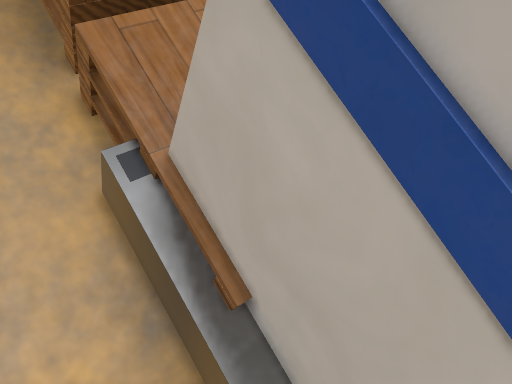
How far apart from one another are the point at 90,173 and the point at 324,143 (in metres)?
1.150

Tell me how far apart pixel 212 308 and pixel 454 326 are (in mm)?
744

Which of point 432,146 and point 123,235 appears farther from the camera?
point 123,235

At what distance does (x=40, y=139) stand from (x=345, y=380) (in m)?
1.306

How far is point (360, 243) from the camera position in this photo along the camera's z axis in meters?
0.701

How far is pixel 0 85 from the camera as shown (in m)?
1.621

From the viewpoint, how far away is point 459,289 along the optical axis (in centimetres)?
56.8

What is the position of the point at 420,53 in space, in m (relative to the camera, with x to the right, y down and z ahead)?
(0.180, -0.151, 0.480)

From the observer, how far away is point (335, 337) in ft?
2.929

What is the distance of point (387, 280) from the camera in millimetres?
682

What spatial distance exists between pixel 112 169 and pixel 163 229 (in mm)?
237

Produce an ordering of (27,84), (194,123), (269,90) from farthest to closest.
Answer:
(27,84) → (194,123) → (269,90)

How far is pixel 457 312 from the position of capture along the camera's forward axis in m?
0.587

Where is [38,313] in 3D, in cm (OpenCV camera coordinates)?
(-67.1, 37.5, 135.4)

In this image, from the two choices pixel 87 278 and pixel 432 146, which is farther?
pixel 87 278

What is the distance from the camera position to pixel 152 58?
1.407m

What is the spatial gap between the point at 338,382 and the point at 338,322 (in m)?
0.194

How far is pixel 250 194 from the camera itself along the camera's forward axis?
0.952 meters

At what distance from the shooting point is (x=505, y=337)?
1.765 feet

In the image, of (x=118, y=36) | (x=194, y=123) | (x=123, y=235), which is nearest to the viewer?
(x=194, y=123)

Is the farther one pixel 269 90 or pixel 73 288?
pixel 73 288

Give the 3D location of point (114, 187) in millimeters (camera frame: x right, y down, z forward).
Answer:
(-438, -14, 1357)

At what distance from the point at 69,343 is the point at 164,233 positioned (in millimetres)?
469
